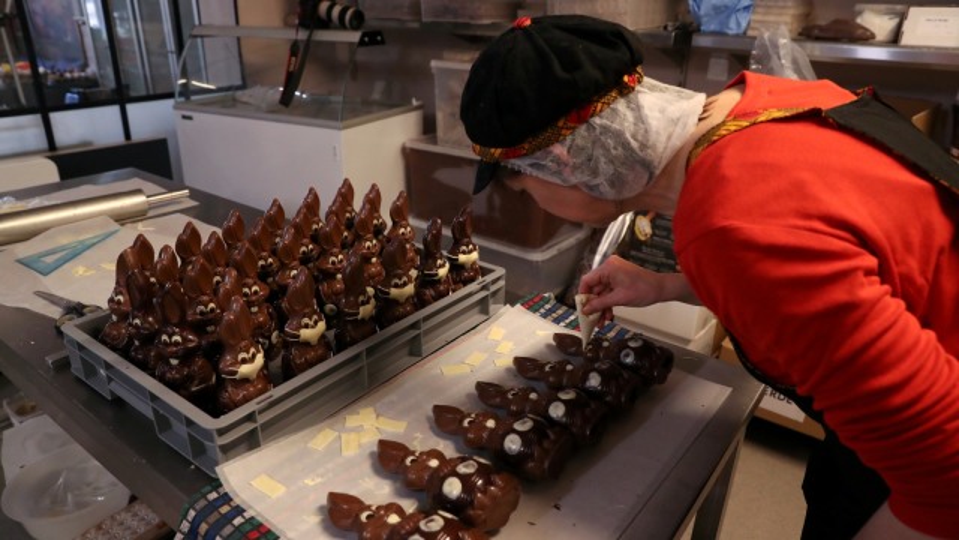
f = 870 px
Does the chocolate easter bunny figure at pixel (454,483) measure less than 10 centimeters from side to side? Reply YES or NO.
YES

